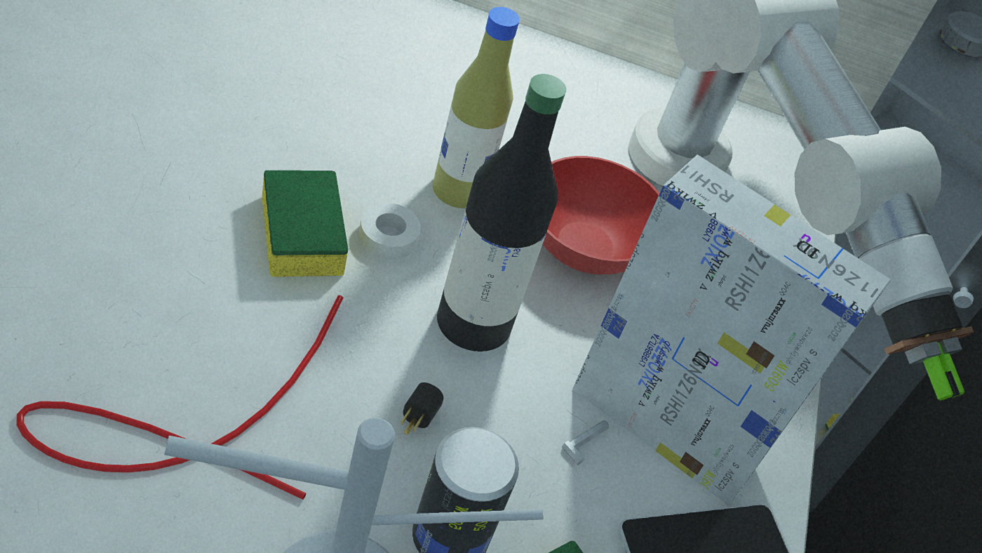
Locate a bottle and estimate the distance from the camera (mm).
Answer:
(478, 111), 1119 mm

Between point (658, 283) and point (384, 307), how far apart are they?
295mm

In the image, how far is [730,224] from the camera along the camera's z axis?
2.855 feet

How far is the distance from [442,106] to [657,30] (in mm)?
303

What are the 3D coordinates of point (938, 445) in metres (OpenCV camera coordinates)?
(0.628, 0.237, 1.581)

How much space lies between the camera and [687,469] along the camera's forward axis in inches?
41.12

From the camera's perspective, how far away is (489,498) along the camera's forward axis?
0.849 m

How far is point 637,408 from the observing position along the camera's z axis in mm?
1042

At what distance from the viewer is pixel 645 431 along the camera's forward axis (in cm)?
105.3

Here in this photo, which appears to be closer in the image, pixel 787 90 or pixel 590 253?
pixel 787 90

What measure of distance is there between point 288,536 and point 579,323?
376 millimetres

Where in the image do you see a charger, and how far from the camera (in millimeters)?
(422,406), 998 millimeters

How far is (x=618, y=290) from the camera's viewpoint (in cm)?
97.8

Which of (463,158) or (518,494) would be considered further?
(463,158)

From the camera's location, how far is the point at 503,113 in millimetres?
1131

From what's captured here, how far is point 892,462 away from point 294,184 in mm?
1076

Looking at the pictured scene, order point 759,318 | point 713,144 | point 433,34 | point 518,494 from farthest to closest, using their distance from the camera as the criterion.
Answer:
point 433,34
point 713,144
point 518,494
point 759,318

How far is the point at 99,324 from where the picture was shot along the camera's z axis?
1.023 metres

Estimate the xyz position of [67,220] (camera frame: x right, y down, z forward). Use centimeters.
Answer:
(-41.2, -5.5, 109.5)
